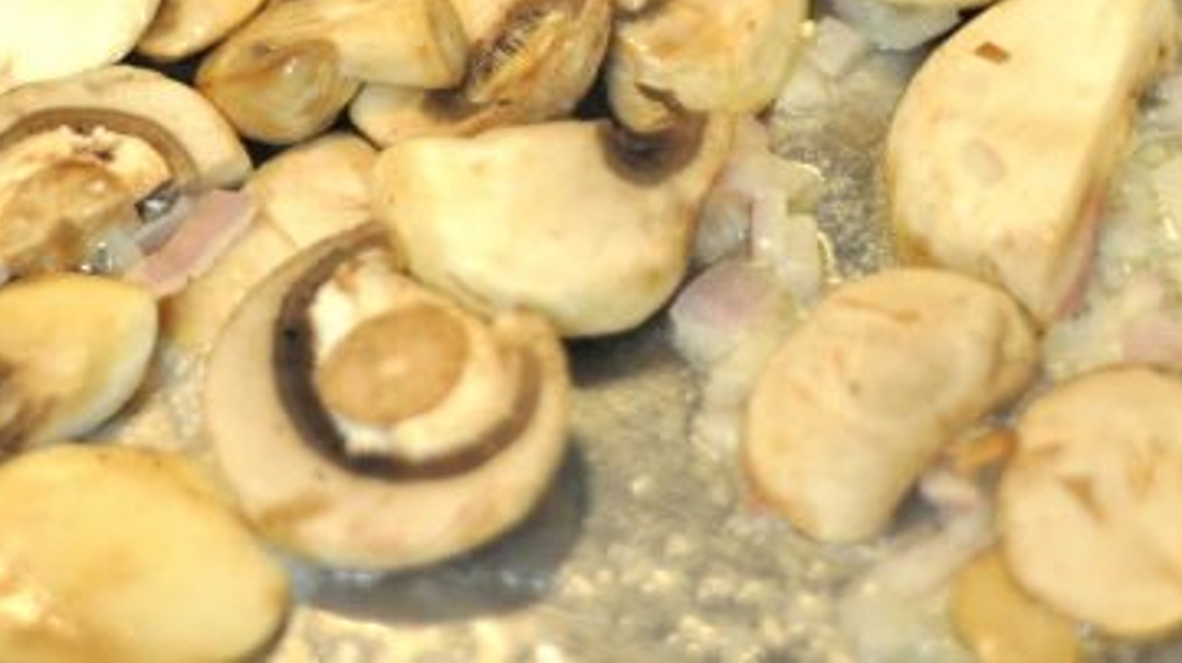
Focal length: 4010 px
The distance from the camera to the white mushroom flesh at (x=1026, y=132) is forty-three centimetres.
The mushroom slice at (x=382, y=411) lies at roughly forty centimetres from the camera.
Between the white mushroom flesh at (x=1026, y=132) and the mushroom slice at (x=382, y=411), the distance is eight centimetres.
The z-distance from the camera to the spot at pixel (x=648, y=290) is forty-two centimetres.
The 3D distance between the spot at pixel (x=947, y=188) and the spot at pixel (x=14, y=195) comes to ten centimetres.
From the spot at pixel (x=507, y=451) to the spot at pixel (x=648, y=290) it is three centimetres.
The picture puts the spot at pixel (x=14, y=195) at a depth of forty-three centimetres.
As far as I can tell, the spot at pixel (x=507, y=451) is forty centimetres from the camera.
